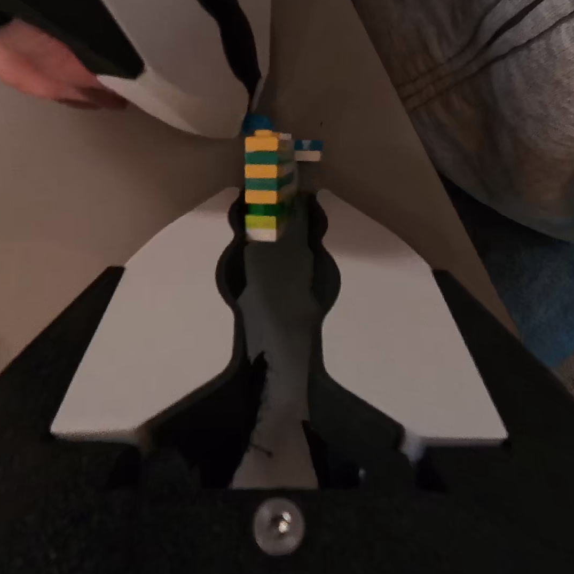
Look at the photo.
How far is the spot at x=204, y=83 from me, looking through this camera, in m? 0.093 metres.
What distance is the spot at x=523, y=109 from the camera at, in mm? 154 millimetres.
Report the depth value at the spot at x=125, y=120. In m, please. 0.134 metres.
